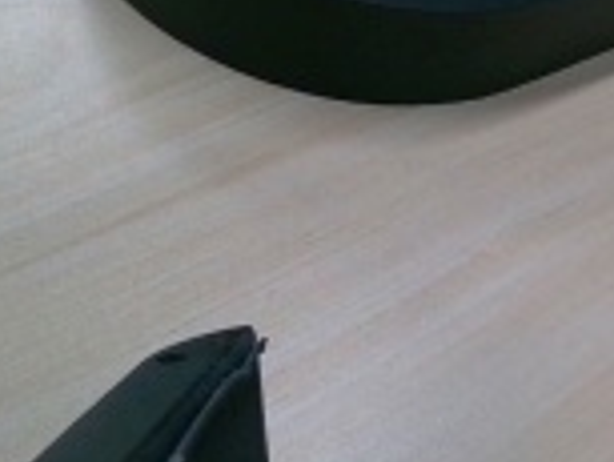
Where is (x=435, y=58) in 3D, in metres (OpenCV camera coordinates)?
(0.031, -0.041, 0.211)

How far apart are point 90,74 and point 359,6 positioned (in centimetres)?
6.2

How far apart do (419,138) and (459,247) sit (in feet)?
0.108

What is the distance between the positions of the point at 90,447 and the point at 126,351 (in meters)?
0.098

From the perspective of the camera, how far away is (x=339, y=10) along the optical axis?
0.199 metres

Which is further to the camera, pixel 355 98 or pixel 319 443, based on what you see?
pixel 355 98

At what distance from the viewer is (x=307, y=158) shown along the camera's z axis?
0.677 feet

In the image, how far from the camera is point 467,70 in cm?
21.7

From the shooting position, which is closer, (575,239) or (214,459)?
(214,459)

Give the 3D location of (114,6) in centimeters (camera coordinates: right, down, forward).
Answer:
(-4.4, -5.3, 22.9)

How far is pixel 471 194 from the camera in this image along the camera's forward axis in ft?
0.674

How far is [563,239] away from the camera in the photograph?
201mm

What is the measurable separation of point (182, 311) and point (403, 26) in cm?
8.0

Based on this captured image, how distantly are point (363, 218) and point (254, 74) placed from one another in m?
0.047

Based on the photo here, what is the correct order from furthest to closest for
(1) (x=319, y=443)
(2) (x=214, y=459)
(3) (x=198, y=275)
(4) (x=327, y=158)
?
(4) (x=327, y=158)
(3) (x=198, y=275)
(1) (x=319, y=443)
(2) (x=214, y=459)

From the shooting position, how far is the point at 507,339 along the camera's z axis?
0.595ft

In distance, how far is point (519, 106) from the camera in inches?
8.92

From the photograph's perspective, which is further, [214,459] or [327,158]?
[327,158]

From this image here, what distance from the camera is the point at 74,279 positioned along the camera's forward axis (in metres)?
0.181

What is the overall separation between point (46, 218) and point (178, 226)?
25 millimetres

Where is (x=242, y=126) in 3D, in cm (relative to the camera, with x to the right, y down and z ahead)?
(-1.3, -2.3, 21.0)

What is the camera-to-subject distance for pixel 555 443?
0.167 meters

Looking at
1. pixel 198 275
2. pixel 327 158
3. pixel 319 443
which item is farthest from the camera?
pixel 327 158
